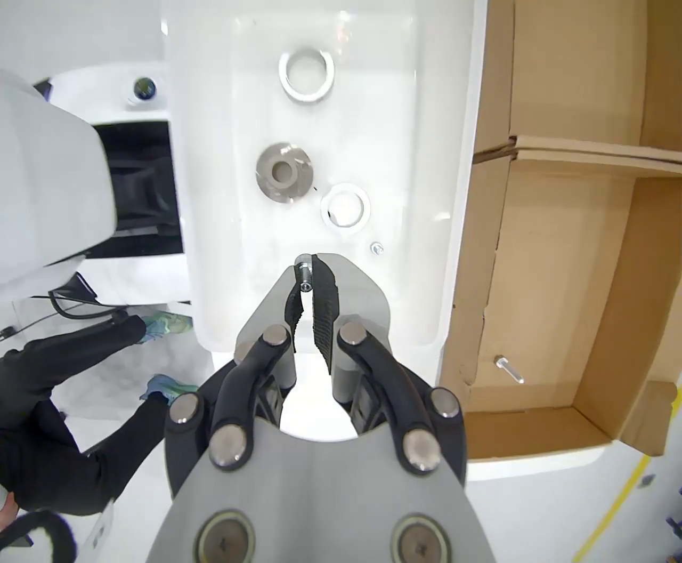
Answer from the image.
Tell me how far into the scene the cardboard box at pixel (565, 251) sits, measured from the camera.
roughly 10.7 in
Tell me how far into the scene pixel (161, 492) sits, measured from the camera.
roughly 53.7 in
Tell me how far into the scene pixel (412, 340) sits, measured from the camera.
roughly 12.0 in
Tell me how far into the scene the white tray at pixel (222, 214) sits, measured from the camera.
roughly 10.5 in
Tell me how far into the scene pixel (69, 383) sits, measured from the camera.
roughly 47.9 in
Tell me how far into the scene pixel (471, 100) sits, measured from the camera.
roughly 6.0 in
